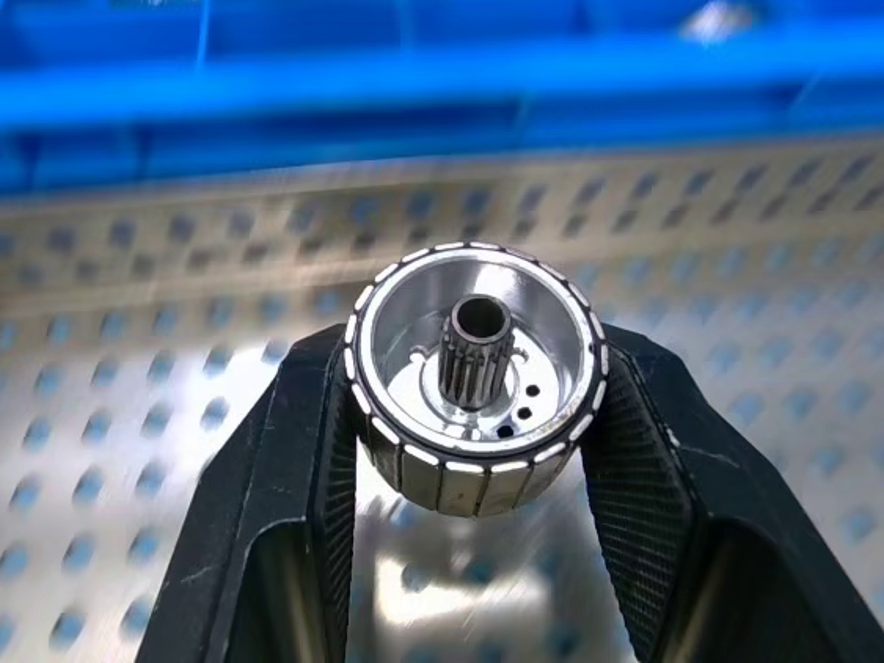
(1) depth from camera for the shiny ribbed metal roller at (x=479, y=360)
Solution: around 7.6 cm
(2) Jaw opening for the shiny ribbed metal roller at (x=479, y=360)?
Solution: around 3.3 cm
